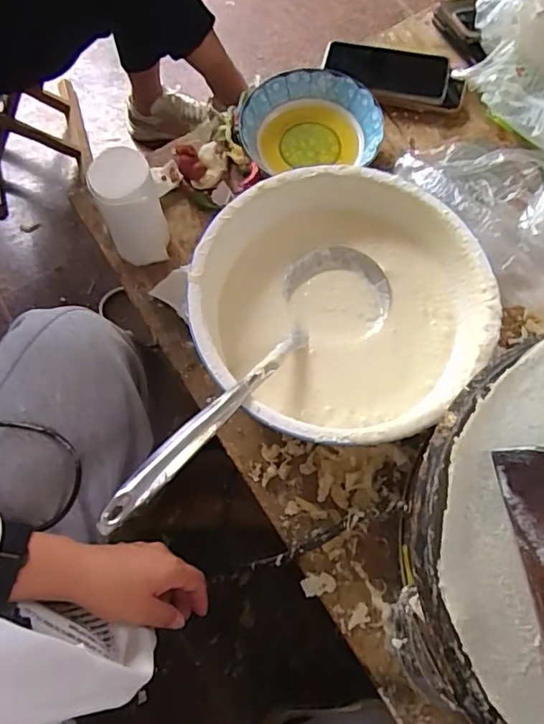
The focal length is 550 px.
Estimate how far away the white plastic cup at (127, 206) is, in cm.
60.6
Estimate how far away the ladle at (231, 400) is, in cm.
49.6
